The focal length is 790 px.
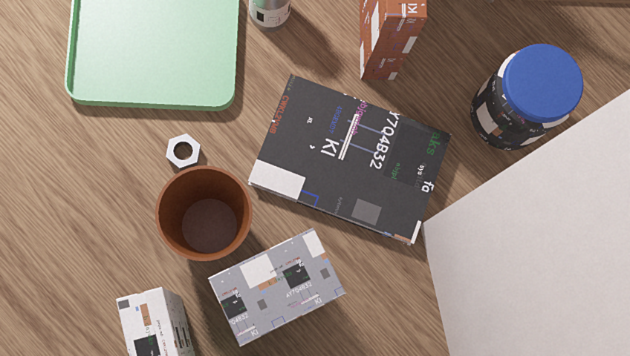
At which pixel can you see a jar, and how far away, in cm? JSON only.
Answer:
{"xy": [527, 97], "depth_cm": 74.3}

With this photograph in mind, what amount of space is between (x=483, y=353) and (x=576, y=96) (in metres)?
0.259

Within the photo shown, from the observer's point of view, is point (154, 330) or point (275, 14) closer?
point (154, 330)

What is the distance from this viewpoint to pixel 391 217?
2.669 ft

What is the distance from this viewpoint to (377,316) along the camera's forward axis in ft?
2.666

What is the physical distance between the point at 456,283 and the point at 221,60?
345mm

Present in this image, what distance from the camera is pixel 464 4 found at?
2.912 feet

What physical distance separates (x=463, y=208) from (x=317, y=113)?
0.223 m

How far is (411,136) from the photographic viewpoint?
0.832 metres

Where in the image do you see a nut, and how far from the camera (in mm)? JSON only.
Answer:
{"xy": [183, 142], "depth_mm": 819}

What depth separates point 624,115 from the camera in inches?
14.87

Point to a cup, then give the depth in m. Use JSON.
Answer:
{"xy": [203, 213], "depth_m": 0.816}

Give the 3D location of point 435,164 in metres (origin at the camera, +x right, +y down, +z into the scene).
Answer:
(0.127, -0.014, 0.828)

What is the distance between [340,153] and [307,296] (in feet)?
0.709

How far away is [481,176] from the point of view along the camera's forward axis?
85.0 centimetres

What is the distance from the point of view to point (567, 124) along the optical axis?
869 millimetres

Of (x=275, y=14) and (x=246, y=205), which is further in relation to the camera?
(x=275, y=14)

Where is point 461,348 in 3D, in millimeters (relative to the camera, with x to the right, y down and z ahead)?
(142, 165, 759)

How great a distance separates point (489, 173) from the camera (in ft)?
2.794

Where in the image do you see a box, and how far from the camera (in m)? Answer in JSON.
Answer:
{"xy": [276, 286], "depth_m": 0.647}

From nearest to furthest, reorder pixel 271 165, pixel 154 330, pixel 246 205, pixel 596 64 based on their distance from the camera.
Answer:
pixel 154 330 < pixel 246 205 < pixel 271 165 < pixel 596 64
